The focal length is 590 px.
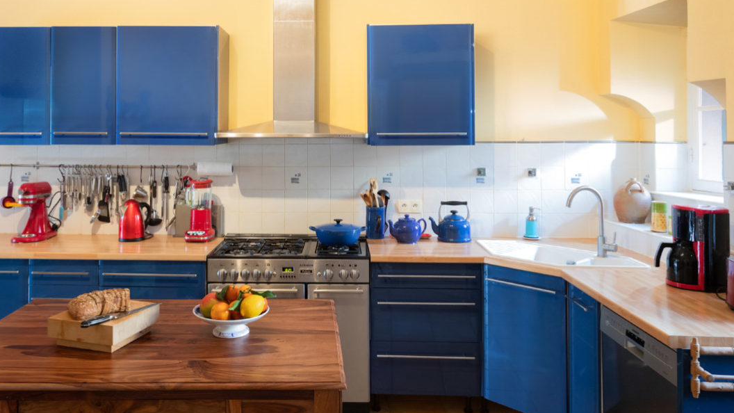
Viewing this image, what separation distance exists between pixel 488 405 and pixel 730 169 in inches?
67.5

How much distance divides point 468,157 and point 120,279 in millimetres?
2251

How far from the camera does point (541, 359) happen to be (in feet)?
10.1

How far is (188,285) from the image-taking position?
3.21 metres

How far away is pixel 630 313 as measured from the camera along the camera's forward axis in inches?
88.3

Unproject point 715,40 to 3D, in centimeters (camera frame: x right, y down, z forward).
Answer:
(155, -74, 276)

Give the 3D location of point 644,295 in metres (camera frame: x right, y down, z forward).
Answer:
(1.09, 0.35, 2.48)

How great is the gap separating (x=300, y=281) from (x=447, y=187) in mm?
1228

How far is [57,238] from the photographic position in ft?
11.9

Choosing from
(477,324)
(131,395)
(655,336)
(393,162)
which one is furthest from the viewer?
(393,162)

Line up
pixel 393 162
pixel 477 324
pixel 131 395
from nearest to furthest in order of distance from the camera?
pixel 131 395 < pixel 477 324 < pixel 393 162

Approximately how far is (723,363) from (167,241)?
2.83 m

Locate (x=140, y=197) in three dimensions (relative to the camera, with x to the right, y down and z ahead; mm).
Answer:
(-1477, -61, 3755)

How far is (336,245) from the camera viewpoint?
136 inches

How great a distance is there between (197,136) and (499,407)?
7.62 ft

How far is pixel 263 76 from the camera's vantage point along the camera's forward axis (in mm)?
3807

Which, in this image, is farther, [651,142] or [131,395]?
[651,142]

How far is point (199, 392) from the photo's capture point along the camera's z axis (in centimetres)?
154

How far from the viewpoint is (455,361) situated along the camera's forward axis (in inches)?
130

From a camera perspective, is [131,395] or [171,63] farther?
[171,63]

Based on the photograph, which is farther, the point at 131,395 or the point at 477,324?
the point at 477,324

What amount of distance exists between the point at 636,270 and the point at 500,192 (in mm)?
1088

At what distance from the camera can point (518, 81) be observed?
12.7ft
